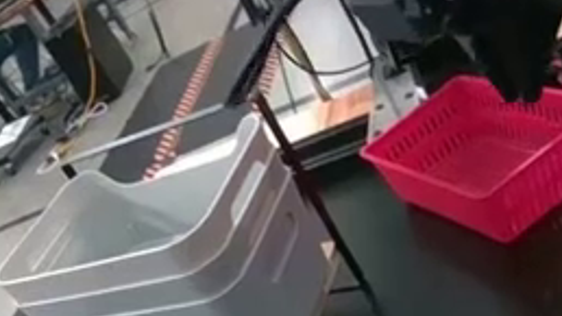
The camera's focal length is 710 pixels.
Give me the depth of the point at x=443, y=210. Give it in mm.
566 mm.
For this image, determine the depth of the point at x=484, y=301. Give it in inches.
19.3 in.
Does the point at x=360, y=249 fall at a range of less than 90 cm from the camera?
Yes.
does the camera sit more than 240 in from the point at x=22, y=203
No.
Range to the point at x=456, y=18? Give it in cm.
41.0 cm.
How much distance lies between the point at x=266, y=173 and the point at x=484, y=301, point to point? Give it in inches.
6.6 in.
